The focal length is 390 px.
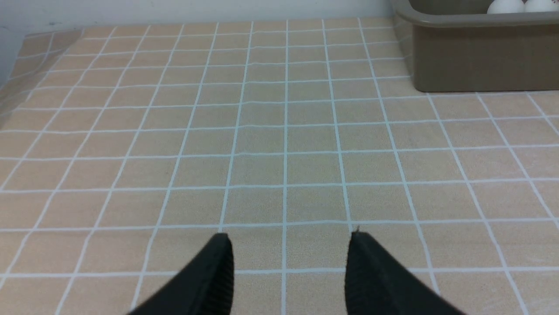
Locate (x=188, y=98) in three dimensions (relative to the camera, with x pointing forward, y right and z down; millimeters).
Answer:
(418, -99, -68)

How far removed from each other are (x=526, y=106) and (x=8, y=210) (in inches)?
18.28

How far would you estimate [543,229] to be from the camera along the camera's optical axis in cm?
27.9

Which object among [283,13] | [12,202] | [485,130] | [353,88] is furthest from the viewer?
[283,13]

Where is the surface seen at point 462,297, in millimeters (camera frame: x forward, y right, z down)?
(246, 112, 83)

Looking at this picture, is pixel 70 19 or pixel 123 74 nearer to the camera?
pixel 123 74

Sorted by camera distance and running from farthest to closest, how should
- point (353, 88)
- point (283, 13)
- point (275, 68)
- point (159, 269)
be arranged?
point (283, 13)
point (275, 68)
point (353, 88)
point (159, 269)

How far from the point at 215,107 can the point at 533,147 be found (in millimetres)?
294

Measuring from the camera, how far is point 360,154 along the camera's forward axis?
0.34 metres

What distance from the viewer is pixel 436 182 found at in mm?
316

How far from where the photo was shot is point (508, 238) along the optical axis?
27.5 centimetres

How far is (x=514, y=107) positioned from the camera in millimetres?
380

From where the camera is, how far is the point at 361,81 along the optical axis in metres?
0.43

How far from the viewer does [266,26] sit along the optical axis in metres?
0.53

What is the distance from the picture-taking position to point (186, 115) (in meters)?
0.40

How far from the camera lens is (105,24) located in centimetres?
56.2

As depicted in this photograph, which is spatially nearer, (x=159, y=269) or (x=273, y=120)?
(x=159, y=269)

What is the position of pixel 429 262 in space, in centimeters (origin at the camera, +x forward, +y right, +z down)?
(26.4, 9.9, 6.7)

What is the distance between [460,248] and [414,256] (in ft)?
0.11

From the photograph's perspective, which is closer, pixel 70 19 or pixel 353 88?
pixel 353 88

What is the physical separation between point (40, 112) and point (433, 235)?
1.289ft

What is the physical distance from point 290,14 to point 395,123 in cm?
26.2

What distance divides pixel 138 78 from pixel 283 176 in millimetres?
233
